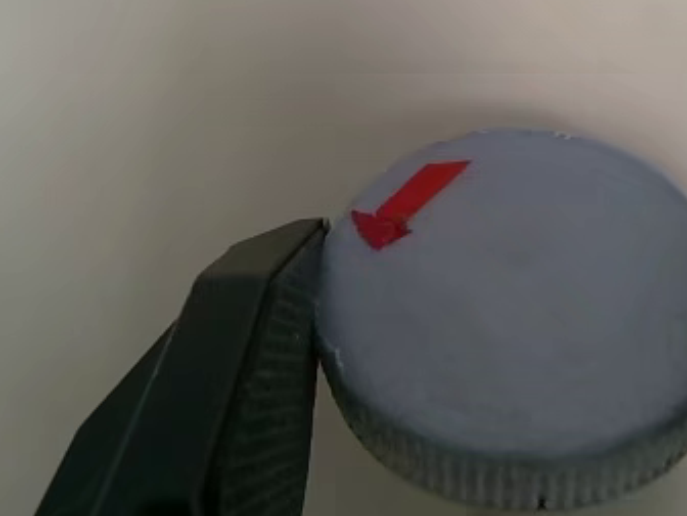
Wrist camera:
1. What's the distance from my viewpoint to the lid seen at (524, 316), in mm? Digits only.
83
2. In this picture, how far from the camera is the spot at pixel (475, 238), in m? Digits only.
0.089
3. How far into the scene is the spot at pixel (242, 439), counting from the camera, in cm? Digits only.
6.7
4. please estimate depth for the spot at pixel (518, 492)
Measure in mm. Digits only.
78
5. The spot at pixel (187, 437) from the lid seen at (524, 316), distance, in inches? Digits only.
1.4
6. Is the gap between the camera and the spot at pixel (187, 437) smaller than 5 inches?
Yes.
